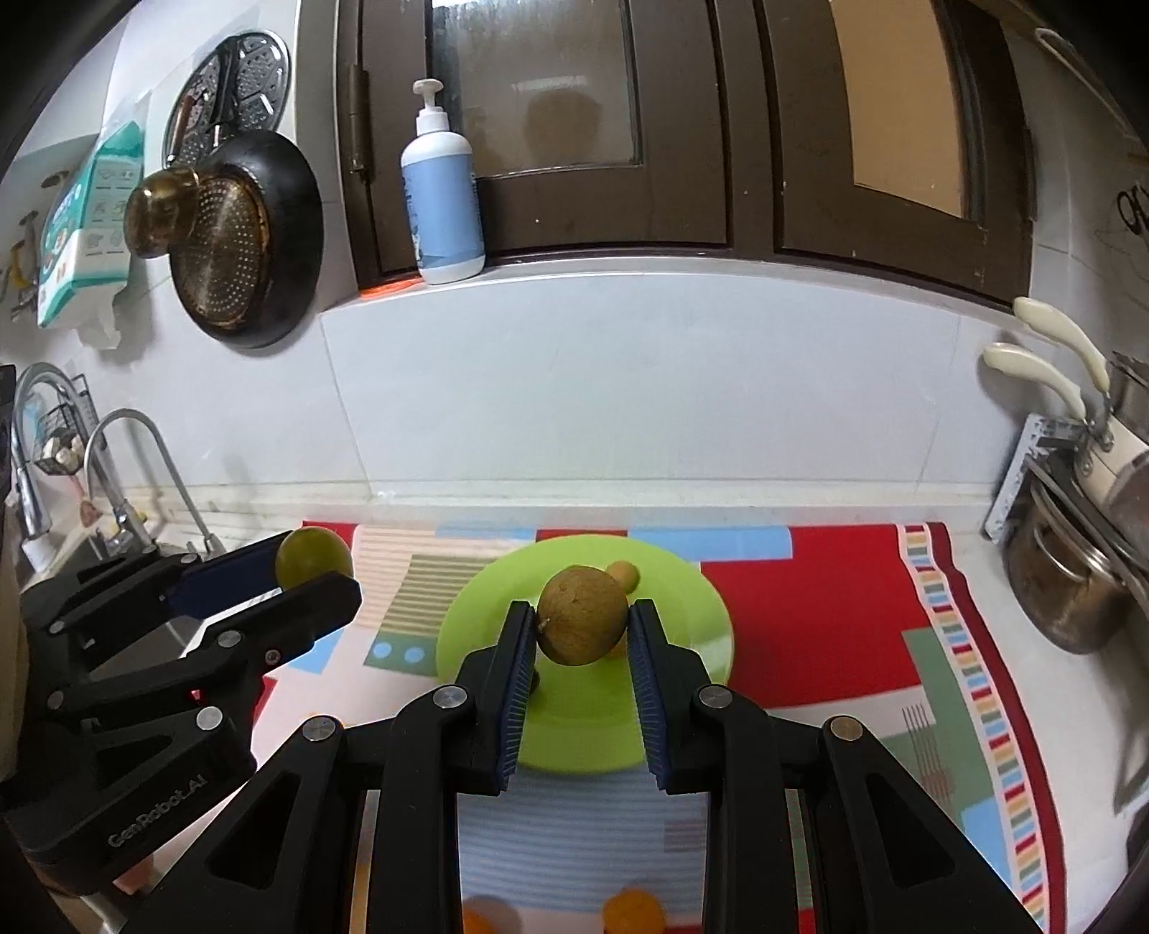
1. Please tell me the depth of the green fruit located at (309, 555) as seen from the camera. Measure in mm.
approx. 125 mm
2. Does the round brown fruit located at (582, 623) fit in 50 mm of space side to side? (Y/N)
Y
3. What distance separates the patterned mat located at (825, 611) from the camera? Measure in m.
approx. 0.323 m
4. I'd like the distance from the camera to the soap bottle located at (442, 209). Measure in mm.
approx. 283 mm
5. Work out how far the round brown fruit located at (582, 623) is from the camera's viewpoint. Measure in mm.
approx. 109 mm
